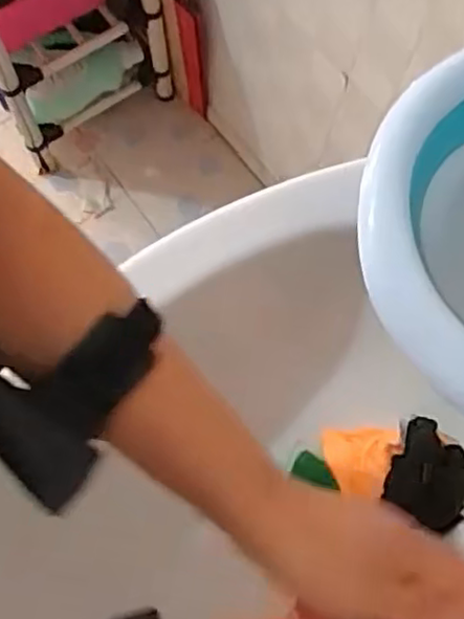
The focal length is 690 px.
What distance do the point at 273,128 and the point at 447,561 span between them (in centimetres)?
95.6

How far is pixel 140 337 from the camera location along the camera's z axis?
363mm

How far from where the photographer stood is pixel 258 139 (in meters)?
1.314

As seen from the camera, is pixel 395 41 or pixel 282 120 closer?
pixel 395 41

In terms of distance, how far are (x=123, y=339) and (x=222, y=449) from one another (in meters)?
0.074

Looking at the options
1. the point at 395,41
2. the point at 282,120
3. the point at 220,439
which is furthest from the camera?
the point at 282,120

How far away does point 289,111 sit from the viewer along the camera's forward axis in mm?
1138

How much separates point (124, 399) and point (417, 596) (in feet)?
0.564

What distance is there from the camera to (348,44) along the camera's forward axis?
915 millimetres

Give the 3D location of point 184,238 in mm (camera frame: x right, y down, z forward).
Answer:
(-38, -60, 556)

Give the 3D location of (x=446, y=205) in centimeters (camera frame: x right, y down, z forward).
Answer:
(17.7, -8.8, 56.5)

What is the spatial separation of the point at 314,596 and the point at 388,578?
37 mm

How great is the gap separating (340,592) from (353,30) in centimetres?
74.6

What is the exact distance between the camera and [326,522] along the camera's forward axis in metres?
0.360

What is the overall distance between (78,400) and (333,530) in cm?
14.0

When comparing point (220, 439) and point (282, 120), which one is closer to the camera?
point (220, 439)

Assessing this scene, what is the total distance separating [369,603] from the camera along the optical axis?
35.2 cm

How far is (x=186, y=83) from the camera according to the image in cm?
138.8

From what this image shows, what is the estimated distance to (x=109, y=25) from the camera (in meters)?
1.193

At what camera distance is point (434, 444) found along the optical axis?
610mm

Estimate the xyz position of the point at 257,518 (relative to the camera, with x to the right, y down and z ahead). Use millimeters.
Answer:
(12, 98, 357)

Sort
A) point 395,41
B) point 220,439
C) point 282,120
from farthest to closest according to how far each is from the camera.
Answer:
point 282,120, point 395,41, point 220,439
